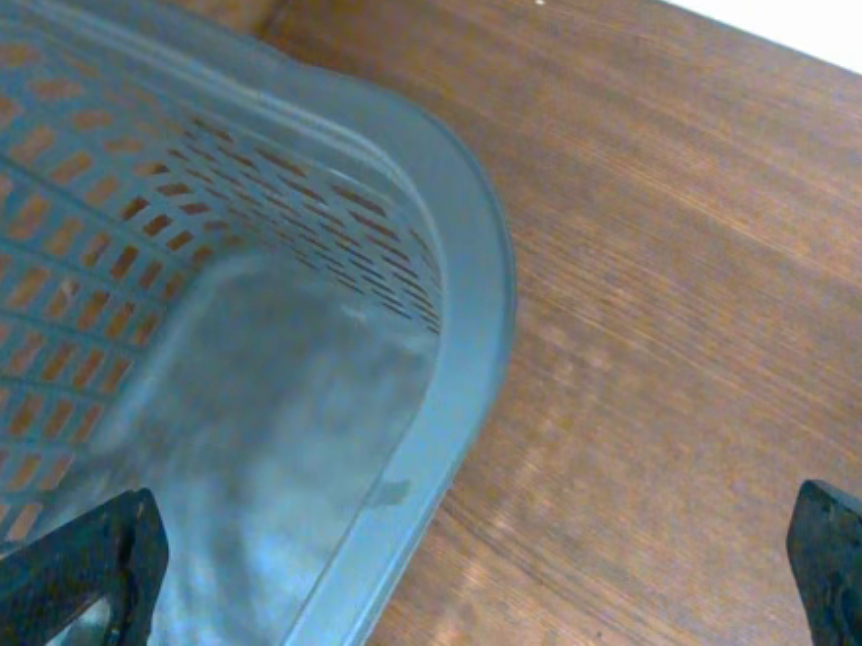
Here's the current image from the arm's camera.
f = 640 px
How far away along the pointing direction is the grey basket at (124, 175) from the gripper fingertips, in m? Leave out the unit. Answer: 0.292
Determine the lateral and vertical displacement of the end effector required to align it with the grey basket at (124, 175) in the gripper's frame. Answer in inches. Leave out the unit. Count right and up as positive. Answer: [-8.3, -1.1]
